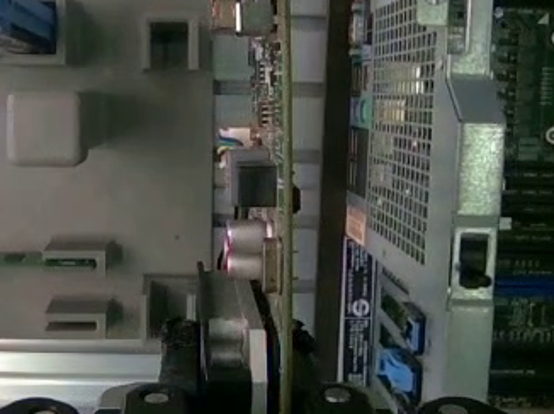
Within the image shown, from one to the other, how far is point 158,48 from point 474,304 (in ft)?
0.676

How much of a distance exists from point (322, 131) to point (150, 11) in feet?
0.405

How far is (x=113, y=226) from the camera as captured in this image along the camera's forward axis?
39.1 centimetres

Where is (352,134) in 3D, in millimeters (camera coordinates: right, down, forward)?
(42, -41, 380)

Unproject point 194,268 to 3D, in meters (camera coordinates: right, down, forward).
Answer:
(-0.050, 0.037, 0.401)

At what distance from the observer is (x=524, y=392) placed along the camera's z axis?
16.71 inches

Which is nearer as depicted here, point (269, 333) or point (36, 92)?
point (269, 333)

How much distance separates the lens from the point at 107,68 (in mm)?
375

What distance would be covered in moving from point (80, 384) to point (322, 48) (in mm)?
250

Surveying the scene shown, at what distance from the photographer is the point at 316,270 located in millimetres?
401

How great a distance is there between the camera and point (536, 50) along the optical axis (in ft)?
1.282

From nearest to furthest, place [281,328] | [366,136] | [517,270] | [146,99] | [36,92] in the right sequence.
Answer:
[281,328], [36,92], [366,136], [146,99], [517,270]

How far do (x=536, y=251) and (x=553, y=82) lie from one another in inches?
3.90

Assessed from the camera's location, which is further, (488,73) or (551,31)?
(551,31)

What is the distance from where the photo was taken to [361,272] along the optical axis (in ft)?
1.316

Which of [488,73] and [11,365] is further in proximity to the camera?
[11,365]

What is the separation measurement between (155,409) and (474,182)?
168mm

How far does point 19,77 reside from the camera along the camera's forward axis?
0.367 m

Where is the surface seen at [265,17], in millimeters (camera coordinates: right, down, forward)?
(-2, -37, 127)

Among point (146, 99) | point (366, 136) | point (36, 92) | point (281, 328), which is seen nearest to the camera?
point (281, 328)

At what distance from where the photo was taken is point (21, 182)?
37.8 cm

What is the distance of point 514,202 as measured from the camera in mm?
402

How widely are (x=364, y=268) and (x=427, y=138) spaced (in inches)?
5.75
